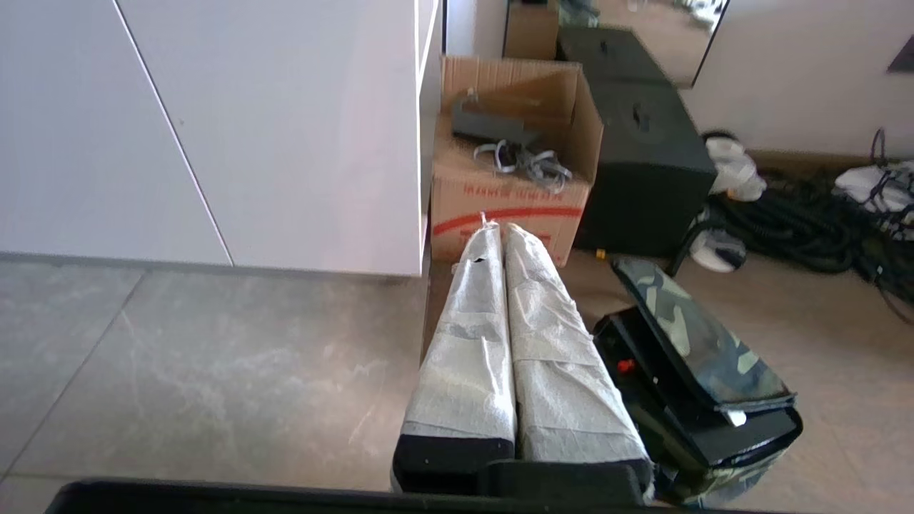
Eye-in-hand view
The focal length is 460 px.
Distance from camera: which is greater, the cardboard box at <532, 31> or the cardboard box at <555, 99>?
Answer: cardboard box at <532, 31>
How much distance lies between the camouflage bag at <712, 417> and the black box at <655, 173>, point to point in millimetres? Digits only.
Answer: 471
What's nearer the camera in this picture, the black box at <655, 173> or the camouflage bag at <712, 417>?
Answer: camouflage bag
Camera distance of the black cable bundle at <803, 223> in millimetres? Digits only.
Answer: 1105
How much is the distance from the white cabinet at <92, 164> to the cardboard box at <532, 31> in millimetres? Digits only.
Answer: 1031
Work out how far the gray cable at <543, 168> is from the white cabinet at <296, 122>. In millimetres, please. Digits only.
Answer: 453
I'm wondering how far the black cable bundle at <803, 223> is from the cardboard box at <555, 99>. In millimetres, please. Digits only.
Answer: 688
